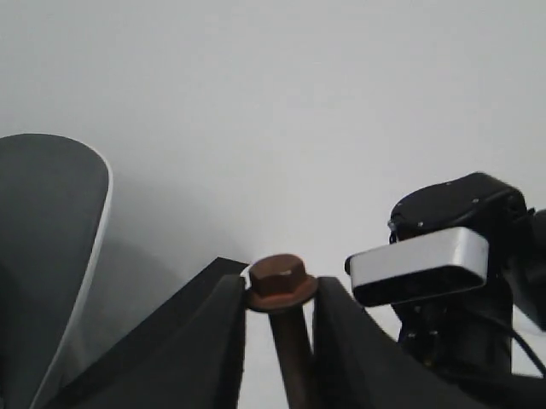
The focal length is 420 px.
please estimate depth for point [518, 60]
about 535 millimetres
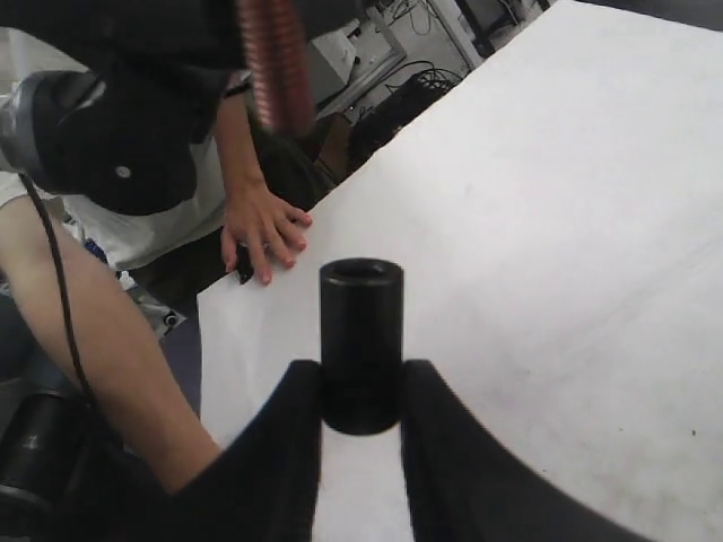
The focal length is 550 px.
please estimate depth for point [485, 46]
about 2072 millimetres
